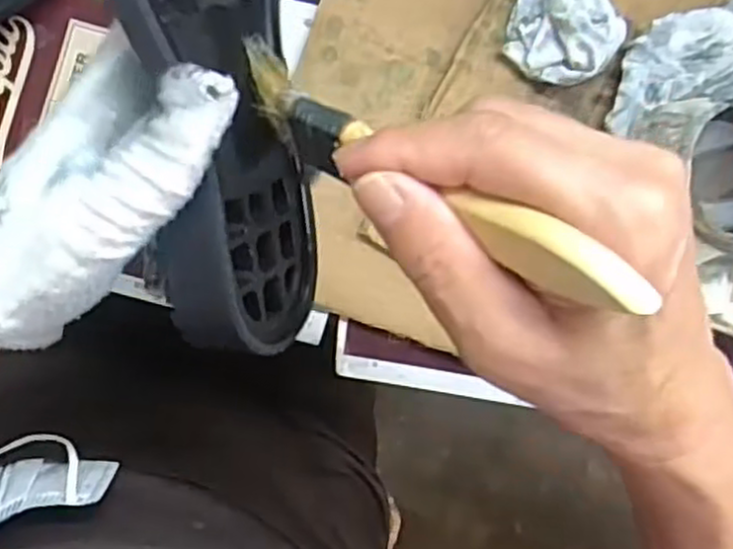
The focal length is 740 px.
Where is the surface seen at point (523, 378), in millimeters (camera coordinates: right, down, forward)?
(40, 27, 195)

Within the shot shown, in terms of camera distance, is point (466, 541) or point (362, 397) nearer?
point (362, 397)

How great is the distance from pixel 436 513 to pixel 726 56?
0.96 m

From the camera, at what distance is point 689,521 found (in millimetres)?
231

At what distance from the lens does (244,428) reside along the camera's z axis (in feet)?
1.37

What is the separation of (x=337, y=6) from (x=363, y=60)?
0.03m

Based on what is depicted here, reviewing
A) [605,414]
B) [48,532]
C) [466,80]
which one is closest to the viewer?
[605,414]

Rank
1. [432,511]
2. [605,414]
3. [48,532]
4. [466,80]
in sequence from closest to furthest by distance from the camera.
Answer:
[605,414] → [48,532] → [466,80] → [432,511]

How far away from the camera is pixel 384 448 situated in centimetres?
118.9

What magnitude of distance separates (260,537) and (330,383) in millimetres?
157

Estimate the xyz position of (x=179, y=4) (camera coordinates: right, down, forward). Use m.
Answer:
(-0.056, -0.080, 0.219)

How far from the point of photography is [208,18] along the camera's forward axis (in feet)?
0.75

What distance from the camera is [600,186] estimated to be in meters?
0.17

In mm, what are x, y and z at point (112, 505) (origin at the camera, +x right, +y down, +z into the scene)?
(-116, 105, 329)

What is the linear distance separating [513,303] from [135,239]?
106 millimetres

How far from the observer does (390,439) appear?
1187mm

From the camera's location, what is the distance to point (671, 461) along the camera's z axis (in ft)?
0.70

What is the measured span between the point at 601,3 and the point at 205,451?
308 millimetres

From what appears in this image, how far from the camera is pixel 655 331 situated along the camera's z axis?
188 millimetres

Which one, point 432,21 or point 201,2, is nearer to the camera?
point 201,2

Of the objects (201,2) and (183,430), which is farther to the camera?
(183,430)

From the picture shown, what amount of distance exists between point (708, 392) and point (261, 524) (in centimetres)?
22.3

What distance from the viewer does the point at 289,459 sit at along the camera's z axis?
420mm
